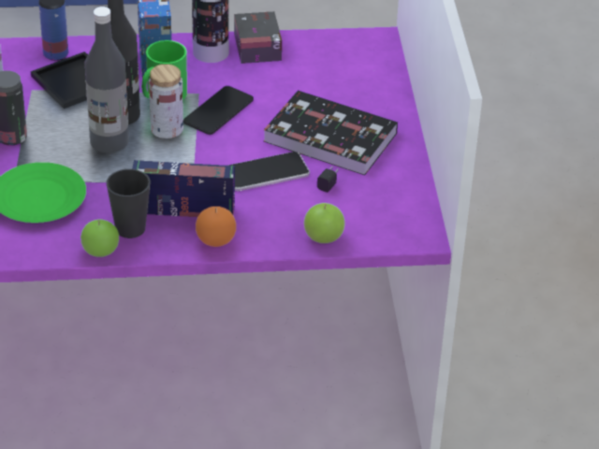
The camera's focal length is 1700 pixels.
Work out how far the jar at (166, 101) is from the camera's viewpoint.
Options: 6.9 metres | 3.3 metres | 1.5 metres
3.3 metres
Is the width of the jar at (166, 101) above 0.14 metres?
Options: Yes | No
No
